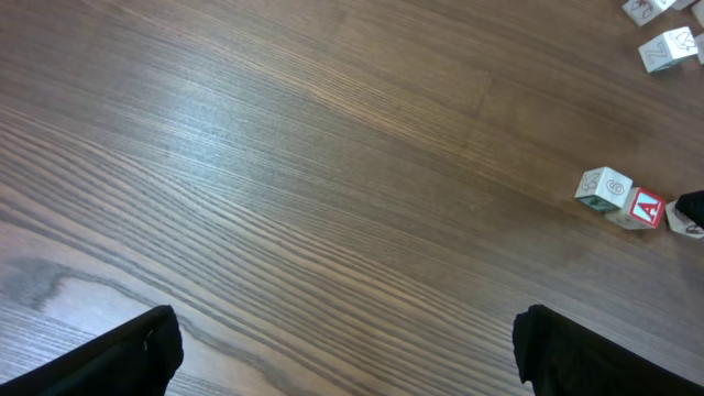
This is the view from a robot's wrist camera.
- the cube seen at (605, 185) from gripper fingertips: 334 mm
